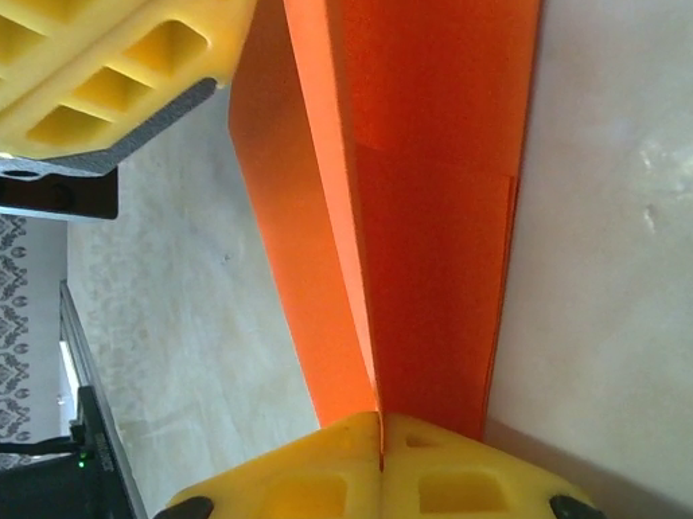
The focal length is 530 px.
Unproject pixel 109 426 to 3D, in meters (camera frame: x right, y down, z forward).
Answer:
(-0.168, 0.119, 0.388)

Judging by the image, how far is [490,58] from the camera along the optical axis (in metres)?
0.077

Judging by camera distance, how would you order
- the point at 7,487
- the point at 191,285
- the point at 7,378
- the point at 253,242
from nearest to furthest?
the point at 253,242, the point at 191,285, the point at 7,487, the point at 7,378

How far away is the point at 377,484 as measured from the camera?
6.8 centimetres

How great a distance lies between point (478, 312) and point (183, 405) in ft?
0.603

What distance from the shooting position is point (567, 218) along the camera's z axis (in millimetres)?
72

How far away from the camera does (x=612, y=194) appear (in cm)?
6.6

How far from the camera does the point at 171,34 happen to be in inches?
3.30

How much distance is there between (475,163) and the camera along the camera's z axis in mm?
81

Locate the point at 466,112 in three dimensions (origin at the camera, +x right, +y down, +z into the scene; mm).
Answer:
(19, -23, 81)

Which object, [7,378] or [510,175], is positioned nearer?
[510,175]

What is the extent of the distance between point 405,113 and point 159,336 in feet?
0.693

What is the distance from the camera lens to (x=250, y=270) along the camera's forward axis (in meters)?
0.165

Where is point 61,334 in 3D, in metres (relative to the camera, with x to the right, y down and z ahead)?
(-0.338, 0.088, 0.648)

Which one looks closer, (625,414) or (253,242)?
(625,414)

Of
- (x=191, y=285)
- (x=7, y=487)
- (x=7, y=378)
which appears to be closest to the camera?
(x=191, y=285)

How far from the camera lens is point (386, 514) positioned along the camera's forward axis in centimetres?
6.2

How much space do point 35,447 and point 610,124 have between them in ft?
1.432

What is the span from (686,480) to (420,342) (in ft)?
0.139

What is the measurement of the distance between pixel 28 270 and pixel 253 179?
575mm

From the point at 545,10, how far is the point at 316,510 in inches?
3.04

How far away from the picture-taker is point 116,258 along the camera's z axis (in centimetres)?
34.6

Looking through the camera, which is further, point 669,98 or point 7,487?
point 7,487
